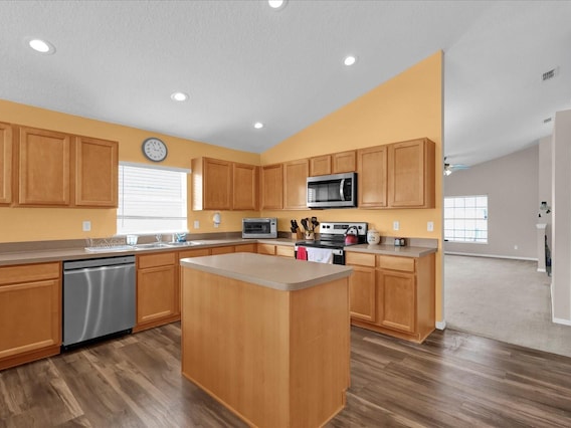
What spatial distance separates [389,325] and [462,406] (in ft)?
4.02

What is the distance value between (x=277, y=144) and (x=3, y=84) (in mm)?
3539

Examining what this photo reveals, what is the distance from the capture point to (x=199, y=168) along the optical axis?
4.56m

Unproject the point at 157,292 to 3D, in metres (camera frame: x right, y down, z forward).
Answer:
(-1.56, 0.96, 3.68)

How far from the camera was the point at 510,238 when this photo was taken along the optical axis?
323 inches

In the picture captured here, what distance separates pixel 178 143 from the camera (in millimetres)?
4611

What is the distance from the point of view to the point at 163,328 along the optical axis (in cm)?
368

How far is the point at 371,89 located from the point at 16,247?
4.67 metres

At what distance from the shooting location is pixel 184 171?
15.2 ft

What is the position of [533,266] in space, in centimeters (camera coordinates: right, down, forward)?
(623, 132, 711)

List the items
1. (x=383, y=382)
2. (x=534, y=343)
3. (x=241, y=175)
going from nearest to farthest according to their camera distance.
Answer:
1. (x=383, y=382)
2. (x=534, y=343)
3. (x=241, y=175)

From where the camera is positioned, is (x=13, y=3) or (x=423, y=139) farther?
(x=423, y=139)

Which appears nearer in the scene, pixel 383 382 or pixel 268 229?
pixel 383 382

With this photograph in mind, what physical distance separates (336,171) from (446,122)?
8.46 feet

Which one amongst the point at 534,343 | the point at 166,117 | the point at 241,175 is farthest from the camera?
the point at 241,175

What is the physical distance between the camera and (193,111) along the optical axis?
13.0ft

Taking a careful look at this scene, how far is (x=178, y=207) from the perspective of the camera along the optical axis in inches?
184

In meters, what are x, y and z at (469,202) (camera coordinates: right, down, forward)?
(5.92, -0.37, 9.17)

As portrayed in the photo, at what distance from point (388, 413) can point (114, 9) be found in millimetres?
3615

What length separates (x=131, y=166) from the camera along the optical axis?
4.14 metres

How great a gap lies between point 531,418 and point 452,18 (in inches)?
139

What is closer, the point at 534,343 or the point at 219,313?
the point at 219,313

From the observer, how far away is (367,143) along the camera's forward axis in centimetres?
419
